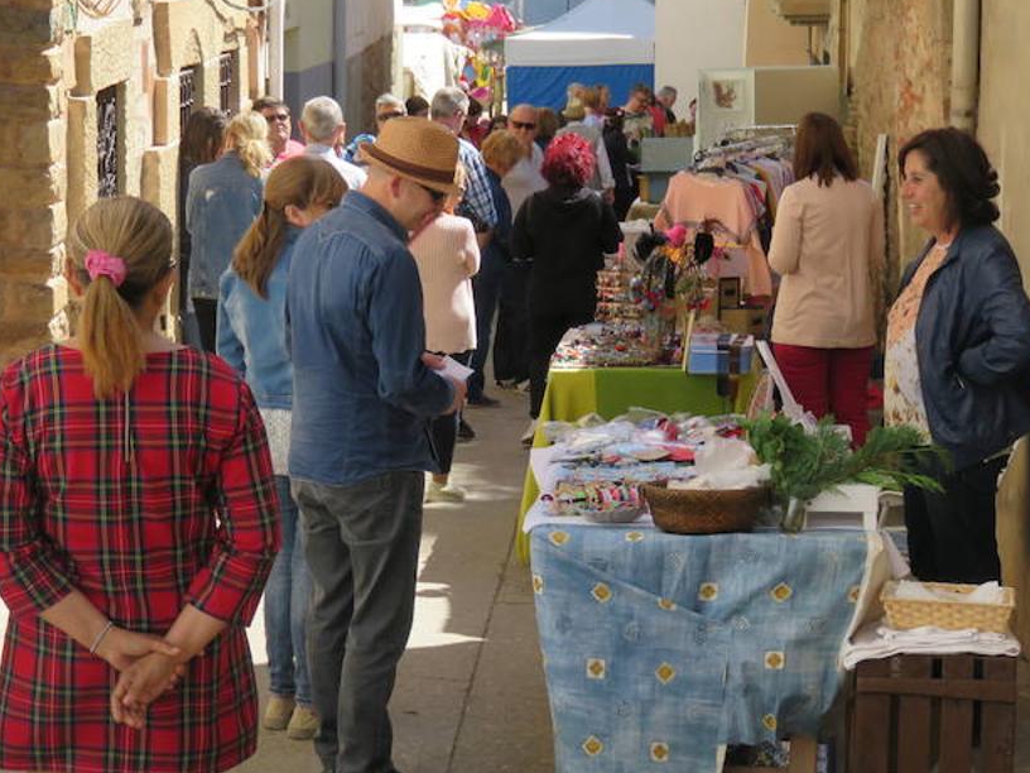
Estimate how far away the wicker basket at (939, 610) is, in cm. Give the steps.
Endpoints: (880, 604), (1015, 609)
Actual size ≈ 33.0 cm
Apparent size = √((1015 − 880)² + (609 − 604)²) = 135 px
Focal length ≈ 2170 px
Depth = focal length × actual size / apparent size = 2170 × 33.0 / 135 = 530.4 cm
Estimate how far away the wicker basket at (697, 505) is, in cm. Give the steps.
Endpoints: (642, 497), (769, 501)
Actual size ≈ 31.6 cm
Apparent size = √((769 − 642)² + (501 − 497)²) = 127 px
Depth = focal length × actual size / apparent size = 2170 × 31.6 / 127 = 539.9 cm
